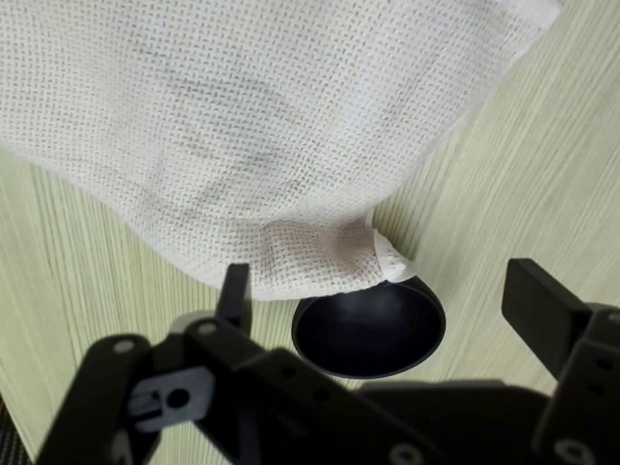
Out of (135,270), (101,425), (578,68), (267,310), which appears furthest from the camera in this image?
(267,310)

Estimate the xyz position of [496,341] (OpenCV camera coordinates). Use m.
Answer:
(0.189, 0.111, 0.488)

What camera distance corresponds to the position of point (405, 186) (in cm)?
36.7

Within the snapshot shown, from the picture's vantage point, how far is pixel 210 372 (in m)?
0.107

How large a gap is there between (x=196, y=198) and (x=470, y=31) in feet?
0.624

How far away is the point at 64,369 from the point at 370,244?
377 mm

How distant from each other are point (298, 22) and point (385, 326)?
270 mm

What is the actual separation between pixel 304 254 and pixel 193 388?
0.204 metres

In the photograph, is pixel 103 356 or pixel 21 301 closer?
pixel 103 356

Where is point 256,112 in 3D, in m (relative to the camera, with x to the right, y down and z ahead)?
(-0.032, -0.073, 0.284)

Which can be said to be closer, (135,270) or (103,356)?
(103,356)

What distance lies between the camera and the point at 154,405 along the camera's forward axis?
104mm

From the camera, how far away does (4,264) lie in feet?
1.332

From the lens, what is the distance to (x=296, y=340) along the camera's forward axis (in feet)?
1.250

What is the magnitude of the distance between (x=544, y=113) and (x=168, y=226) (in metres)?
0.268

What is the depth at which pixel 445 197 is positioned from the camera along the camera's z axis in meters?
0.375

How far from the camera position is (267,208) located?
30.9cm

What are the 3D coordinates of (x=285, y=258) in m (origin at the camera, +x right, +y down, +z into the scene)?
(-0.016, 0.016, 0.304)

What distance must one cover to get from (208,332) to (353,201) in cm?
23.0

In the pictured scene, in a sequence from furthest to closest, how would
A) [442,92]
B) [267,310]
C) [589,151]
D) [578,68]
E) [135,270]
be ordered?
[267,310], [135,270], [589,151], [578,68], [442,92]

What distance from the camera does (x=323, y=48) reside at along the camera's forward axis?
266 mm

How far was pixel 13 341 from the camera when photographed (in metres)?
0.471

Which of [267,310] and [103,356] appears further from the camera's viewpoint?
[267,310]
